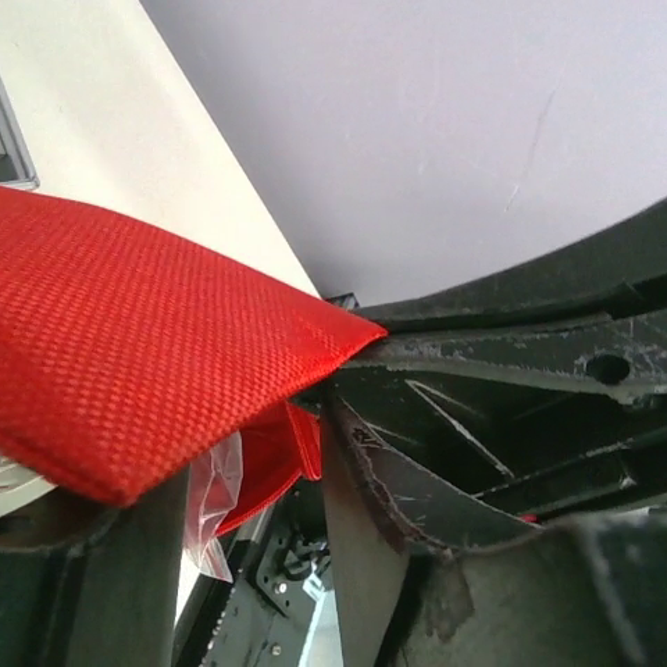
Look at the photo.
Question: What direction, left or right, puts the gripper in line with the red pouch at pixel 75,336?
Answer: Left

